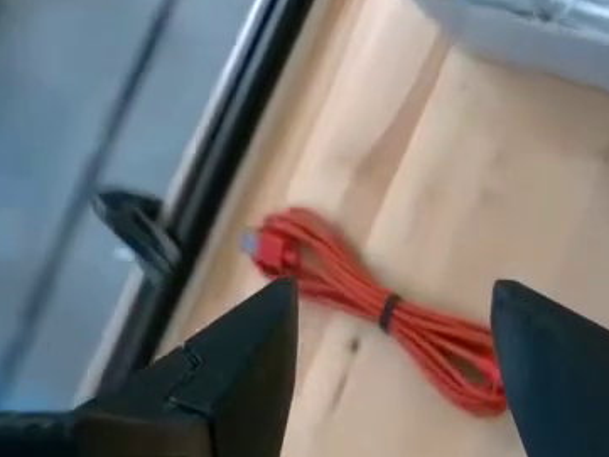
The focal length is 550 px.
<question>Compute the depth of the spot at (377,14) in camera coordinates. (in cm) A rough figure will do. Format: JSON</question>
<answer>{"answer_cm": 31}</answer>
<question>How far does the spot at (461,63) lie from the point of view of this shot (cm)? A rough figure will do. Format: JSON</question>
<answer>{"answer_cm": 28}</answer>
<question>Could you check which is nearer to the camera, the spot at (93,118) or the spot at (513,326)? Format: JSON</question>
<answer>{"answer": "spot at (513,326)"}</answer>
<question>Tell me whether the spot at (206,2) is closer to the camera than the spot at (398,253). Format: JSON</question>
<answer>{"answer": false}</answer>
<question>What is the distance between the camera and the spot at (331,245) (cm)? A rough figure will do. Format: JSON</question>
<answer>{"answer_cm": 28}</answer>
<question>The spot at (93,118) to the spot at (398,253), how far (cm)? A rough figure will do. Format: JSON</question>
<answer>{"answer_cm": 186}</answer>
